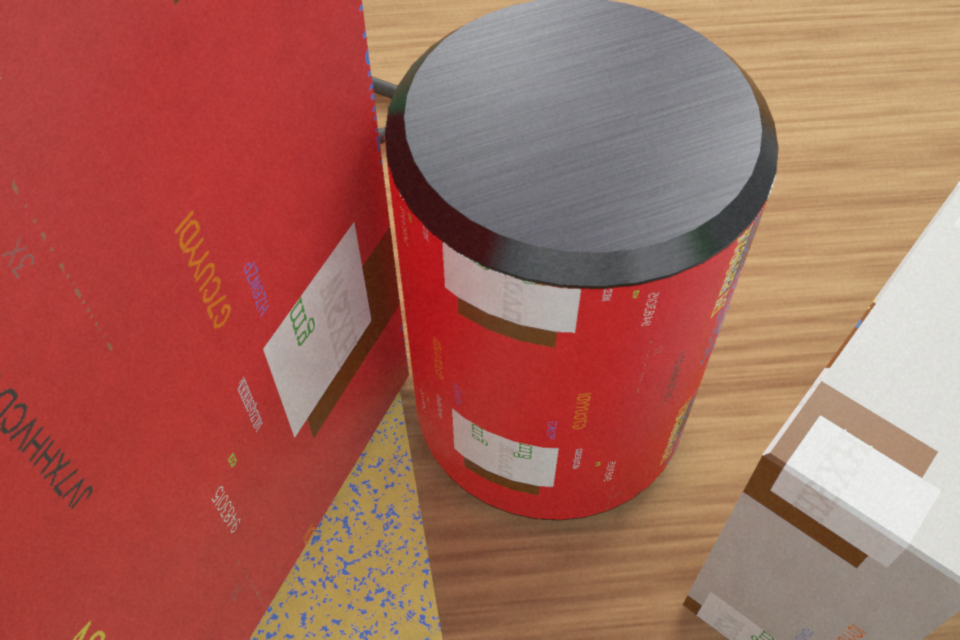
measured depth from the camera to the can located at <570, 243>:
16.4cm.
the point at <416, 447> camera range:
26.4cm.
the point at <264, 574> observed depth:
22.8cm.
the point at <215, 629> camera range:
21.2cm.
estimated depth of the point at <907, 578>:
16.6cm.
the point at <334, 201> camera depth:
18.9cm.
